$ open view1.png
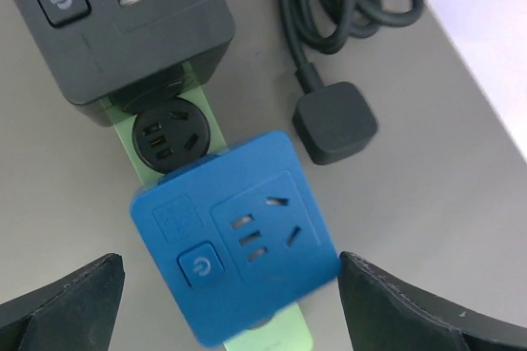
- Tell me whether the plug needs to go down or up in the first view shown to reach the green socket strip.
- Down
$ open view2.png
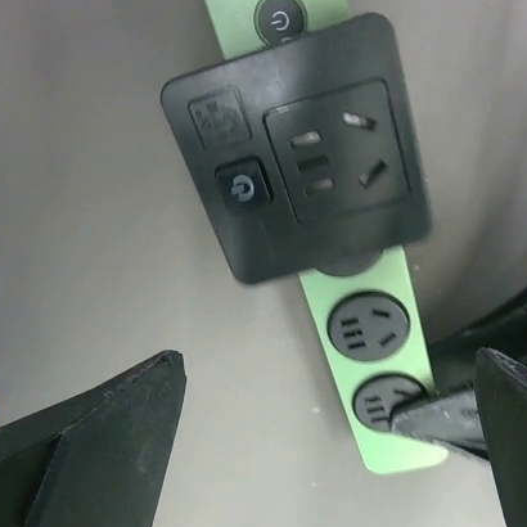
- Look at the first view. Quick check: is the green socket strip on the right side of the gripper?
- Yep
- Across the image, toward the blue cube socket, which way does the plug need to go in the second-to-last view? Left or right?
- Left
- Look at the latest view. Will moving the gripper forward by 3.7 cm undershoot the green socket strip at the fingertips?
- Nope
